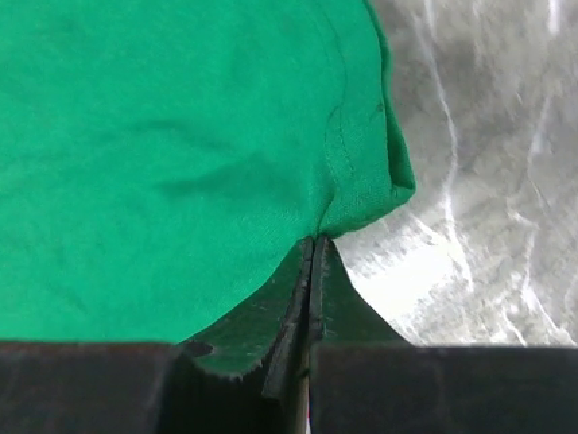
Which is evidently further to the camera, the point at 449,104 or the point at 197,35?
the point at 197,35

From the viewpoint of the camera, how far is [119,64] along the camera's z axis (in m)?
0.235

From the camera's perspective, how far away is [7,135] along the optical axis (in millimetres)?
264

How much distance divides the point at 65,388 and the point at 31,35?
0.252m

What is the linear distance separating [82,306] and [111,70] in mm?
123

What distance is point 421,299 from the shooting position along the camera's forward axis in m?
0.221

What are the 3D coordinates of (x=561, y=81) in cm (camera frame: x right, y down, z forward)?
(9.9, -4.9, 18.1)

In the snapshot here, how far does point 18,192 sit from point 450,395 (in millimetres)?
280

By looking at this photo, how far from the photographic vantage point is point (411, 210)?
21.2cm

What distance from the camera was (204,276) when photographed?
0.843ft

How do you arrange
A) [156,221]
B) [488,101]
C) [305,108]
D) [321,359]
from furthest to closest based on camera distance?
[156,221] > [305,108] > [488,101] > [321,359]

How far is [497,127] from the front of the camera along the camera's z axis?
193 millimetres

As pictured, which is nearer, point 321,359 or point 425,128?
point 321,359

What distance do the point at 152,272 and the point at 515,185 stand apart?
0.172m

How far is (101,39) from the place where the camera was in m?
0.234

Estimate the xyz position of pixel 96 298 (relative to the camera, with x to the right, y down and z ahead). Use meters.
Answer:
(-0.097, 0.041, 0.280)

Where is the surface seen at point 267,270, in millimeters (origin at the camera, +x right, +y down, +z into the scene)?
(-9, 24, 245)

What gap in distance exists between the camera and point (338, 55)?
206 millimetres

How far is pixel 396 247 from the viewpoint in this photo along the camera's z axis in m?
0.219

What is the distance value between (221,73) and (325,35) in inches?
1.84

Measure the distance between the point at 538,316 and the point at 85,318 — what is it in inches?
8.65

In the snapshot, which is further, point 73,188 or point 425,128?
point 73,188

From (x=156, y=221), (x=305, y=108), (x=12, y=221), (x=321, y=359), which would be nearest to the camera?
(x=321, y=359)
